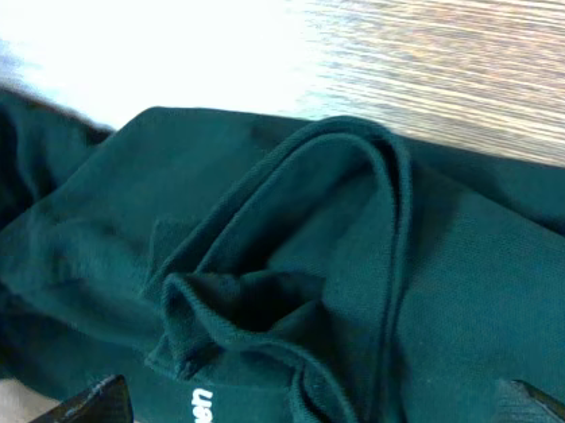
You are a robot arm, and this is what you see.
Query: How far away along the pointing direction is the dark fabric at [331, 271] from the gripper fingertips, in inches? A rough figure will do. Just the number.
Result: 3
